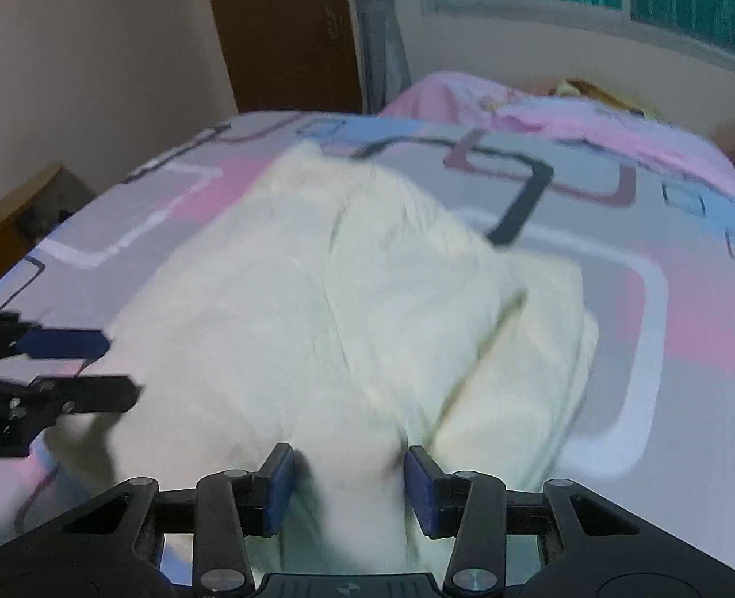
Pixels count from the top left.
measured depth of point <349, 18>: 172 centimeters
point <69, 83> → point <495, 216> length: 209 centimeters
brown door position in the image: <286, 30>
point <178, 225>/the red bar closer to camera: No red bar in view
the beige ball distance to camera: Not in view
